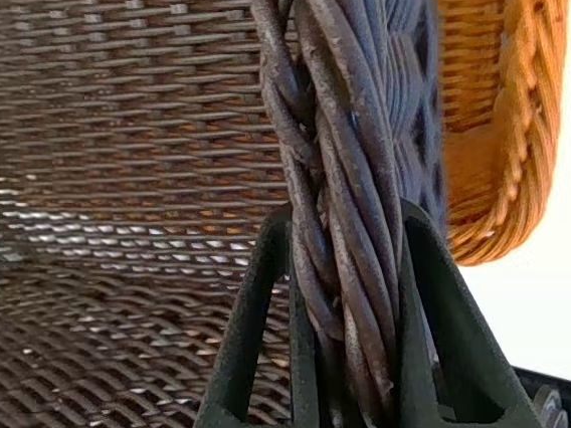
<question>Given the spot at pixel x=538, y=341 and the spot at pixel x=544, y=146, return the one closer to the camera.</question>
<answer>Pretty sure it's the spot at pixel x=544, y=146.</answer>
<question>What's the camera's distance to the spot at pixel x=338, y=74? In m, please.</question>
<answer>That's 0.103 metres.</answer>
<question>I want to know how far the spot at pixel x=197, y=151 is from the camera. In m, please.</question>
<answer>Estimated at 0.279 metres.</answer>
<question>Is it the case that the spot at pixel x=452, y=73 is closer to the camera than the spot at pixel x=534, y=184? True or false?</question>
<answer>False.</answer>
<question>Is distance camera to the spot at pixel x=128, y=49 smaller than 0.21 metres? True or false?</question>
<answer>False.</answer>
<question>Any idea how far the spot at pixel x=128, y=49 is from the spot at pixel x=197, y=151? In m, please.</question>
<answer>They're about 0.052 metres apart.</answer>
